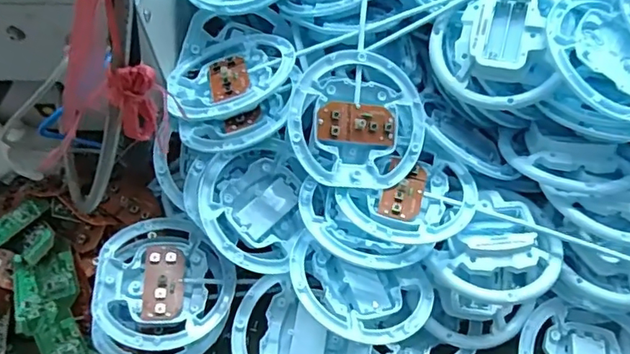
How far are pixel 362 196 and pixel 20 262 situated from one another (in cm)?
27.5

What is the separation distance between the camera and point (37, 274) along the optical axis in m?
0.43

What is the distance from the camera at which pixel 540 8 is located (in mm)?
382

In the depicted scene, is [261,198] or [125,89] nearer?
[125,89]

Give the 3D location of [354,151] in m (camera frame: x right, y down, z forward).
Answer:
(0.031, -0.020, 0.402)

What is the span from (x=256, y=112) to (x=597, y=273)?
28.1cm

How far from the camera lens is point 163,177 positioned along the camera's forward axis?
42.0 centimetres

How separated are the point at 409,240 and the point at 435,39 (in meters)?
0.16

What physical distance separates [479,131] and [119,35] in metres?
0.33

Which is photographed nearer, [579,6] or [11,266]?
[579,6]

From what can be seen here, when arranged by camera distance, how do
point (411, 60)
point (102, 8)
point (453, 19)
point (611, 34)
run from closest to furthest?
1. point (102, 8)
2. point (611, 34)
3. point (453, 19)
4. point (411, 60)

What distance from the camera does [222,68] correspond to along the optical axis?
0.41 m

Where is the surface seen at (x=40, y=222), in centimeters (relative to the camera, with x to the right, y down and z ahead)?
(-22.3, 3.7, 43.8)

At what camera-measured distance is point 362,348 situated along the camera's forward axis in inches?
15.05

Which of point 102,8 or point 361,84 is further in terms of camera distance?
point 361,84

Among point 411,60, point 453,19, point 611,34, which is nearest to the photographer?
point 611,34

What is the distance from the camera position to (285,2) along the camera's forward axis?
0.44 meters

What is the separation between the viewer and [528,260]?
375 mm

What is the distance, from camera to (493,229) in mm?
394

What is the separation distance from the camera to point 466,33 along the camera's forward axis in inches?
15.22

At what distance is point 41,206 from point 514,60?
1.271ft

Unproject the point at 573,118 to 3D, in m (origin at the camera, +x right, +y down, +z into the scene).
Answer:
(0.186, -0.042, 0.372)

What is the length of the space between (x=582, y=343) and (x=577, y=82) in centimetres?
19.8
